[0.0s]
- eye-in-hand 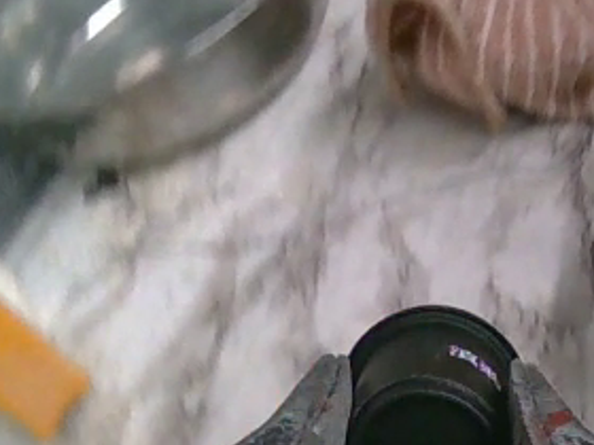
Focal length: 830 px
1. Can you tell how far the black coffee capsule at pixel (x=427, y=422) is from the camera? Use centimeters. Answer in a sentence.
It's about 13 cm away.
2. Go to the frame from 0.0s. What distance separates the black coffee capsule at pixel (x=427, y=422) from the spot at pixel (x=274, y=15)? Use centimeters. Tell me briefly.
Straight line: 43 cm.
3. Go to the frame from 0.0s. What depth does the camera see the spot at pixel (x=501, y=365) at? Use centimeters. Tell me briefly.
Estimated at 14 cm.
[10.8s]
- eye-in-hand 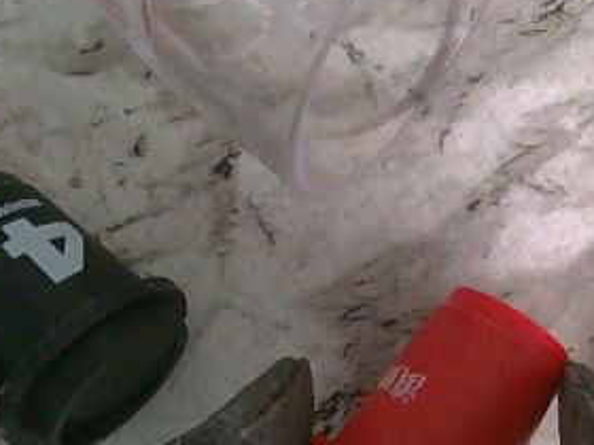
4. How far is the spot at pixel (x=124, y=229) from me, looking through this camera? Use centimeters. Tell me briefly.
Estimated at 17 cm.
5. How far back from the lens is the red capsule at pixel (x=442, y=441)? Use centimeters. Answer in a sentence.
Its depth is about 13 cm.
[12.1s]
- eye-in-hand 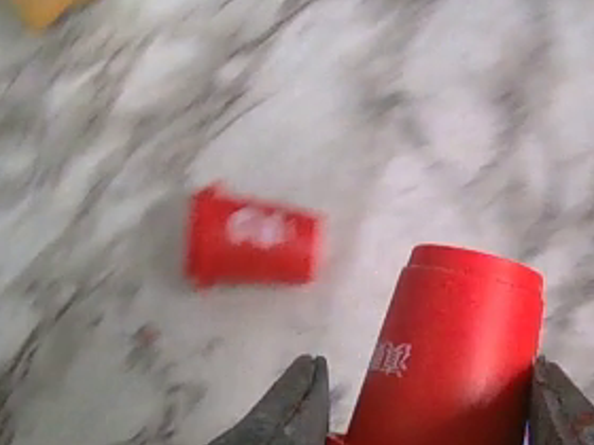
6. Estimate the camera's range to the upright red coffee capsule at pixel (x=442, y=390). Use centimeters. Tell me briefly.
Roughly 13 cm from the viewpoint.
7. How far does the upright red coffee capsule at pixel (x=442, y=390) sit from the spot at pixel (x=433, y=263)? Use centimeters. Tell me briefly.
approx 2 cm
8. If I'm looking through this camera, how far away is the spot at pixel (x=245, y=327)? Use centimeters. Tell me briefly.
Close to 29 cm.
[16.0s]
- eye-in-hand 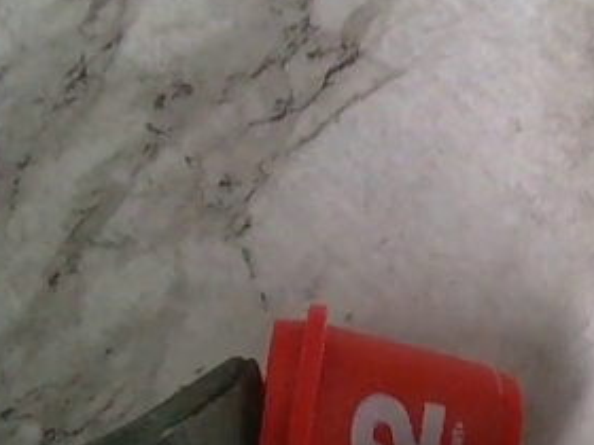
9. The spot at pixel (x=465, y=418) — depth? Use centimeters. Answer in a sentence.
The depth is 14 cm.
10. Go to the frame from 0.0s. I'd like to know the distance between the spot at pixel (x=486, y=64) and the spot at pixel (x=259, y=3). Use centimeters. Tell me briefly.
Around 15 cm.
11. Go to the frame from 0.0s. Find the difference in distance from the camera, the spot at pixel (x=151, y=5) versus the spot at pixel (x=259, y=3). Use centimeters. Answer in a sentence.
It's 16 cm deeper.
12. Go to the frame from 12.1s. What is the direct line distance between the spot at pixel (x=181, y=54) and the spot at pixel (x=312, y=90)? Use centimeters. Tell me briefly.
About 6 cm.
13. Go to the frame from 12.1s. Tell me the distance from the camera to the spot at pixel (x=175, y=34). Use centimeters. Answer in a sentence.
It's about 35 cm away.
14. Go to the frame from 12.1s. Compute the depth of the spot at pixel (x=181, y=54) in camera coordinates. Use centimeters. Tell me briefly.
Maybe 35 cm.
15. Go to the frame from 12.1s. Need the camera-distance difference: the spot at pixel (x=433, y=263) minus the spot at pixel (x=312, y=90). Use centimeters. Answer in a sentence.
My estimate is -19 cm.
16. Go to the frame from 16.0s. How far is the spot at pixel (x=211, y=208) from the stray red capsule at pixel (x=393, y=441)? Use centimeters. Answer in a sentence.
That's roughly 6 cm.
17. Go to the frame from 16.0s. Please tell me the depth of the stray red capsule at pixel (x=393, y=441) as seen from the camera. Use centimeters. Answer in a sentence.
Its depth is about 13 cm.
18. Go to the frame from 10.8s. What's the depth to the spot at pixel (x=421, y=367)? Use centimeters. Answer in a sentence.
Its depth is about 13 cm.
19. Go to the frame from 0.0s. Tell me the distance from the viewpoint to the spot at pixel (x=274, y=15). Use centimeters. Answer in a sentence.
I'd say 53 cm.
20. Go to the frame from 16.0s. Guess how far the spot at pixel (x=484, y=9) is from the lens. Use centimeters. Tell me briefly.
Somewhere near 17 cm.
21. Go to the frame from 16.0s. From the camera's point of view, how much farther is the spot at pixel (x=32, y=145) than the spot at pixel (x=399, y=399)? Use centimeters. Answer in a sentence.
The spot at pixel (x=32, y=145) sits 5 cm further back.
